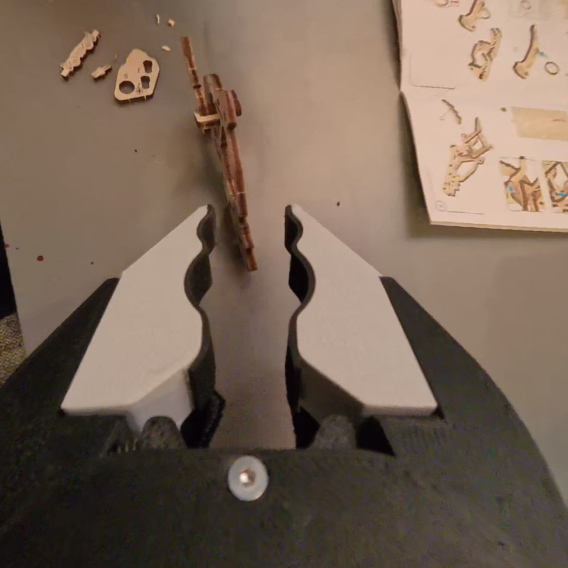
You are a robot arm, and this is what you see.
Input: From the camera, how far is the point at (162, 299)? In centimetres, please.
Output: 8.4
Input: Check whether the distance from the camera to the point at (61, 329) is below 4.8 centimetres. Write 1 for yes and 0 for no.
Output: 0
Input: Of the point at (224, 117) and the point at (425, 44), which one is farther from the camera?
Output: point at (425, 44)
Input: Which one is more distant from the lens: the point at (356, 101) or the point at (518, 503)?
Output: point at (356, 101)
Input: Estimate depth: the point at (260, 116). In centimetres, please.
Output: 18.3
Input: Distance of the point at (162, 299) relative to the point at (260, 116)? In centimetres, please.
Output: 14.1
